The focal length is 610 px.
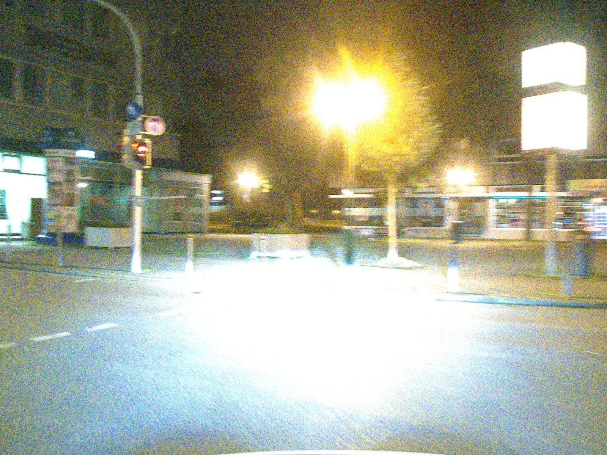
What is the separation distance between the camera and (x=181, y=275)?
44.0ft

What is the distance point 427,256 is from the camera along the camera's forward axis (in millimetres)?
20308

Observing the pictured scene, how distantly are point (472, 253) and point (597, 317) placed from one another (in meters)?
13.2

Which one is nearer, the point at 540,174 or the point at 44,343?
the point at 44,343

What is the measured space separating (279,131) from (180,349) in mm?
29720

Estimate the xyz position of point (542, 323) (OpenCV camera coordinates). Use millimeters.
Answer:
(3394, 1303, 8683)

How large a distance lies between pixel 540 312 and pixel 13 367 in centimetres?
759

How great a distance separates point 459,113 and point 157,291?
3023 cm

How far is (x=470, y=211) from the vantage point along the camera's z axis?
129 feet

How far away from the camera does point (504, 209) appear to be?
37.5m

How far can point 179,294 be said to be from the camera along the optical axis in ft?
36.0

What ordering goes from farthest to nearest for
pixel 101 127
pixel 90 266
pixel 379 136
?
pixel 101 127, pixel 379 136, pixel 90 266

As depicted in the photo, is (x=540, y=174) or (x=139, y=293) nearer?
(x=139, y=293)

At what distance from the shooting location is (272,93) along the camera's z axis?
33.3 meters

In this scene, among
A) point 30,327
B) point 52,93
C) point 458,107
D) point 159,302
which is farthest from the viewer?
point 458,107

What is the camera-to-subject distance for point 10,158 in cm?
2573

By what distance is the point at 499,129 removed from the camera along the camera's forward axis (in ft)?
102

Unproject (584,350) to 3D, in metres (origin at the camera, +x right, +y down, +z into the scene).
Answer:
(3.19, 1.34, 6.95)

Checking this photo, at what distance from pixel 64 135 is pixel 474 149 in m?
19.8

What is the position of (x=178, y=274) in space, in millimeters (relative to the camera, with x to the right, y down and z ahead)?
(-2662, 945, 13041)

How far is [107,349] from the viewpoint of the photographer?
6.81 metres

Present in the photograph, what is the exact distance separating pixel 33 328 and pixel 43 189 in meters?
20.6

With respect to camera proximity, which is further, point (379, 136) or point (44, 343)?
point (379, 136)
